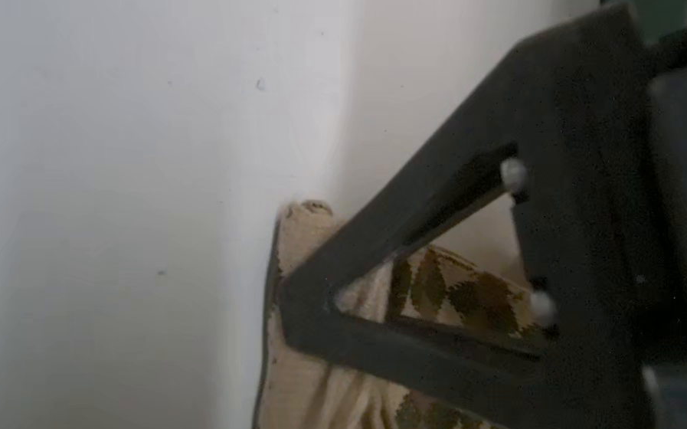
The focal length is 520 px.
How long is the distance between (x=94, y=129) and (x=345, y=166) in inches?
2.81

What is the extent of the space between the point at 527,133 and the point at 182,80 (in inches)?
3.11

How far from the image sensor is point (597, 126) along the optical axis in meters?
0.079

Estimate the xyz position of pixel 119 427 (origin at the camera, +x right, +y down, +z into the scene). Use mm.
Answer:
(-49, 44, 112)

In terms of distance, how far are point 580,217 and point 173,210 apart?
87mm

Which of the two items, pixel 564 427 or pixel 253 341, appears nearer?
pixel 564 427

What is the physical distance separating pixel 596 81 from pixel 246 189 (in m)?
0.085

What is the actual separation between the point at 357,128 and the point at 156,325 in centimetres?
8.0

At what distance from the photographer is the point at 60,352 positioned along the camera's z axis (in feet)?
0.343

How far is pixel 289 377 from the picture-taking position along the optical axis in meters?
0.130

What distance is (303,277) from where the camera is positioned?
0.407 feet

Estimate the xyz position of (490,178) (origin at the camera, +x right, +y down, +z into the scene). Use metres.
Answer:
(0.030, -0.006, 0.103)

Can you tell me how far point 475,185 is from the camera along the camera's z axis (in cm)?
10.4

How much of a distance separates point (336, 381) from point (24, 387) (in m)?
0.069

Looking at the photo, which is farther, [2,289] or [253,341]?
[253,341]

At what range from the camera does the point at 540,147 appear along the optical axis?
85 mm

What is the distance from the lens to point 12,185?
9.9 centimetres

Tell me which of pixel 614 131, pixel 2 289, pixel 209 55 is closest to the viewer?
pixel 614 131

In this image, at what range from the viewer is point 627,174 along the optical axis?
0.077m

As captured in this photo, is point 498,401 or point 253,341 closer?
point 498,401

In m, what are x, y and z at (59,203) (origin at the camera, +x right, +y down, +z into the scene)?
(-0.057, -0.002, 0.105)

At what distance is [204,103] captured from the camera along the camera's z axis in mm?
126

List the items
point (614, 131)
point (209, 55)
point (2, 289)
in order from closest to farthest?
point (614, 131) → point (2, 289) → point (209, 55)
